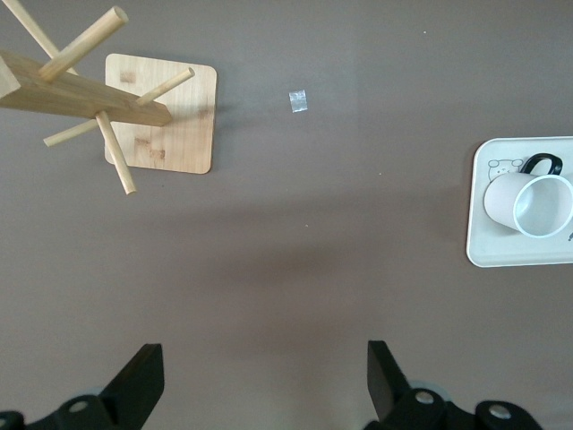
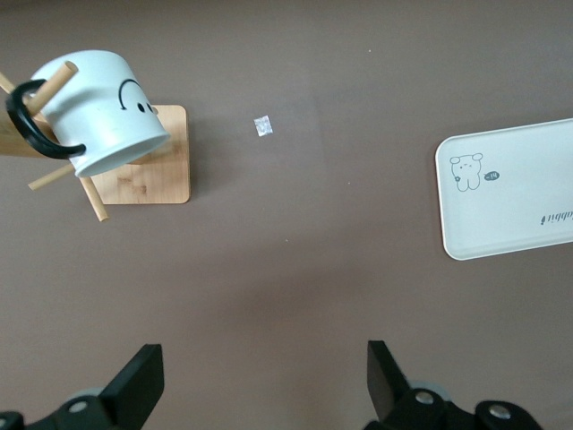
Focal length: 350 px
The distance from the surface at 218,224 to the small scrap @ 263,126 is 18.2 cm.
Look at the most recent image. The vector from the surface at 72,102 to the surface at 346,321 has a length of 52.9 cm.
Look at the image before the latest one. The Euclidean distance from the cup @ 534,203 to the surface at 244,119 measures 50.4 cm.
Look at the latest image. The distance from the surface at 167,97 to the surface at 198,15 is 13.8 cm.
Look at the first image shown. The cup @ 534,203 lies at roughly 58.3 cm from the camera.
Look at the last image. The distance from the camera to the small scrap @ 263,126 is 57.9 cm.
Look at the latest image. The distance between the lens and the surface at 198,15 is 55.2 cm.
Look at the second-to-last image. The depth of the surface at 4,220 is 55.0 cm.
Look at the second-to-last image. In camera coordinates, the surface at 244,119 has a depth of 53.5 cm.
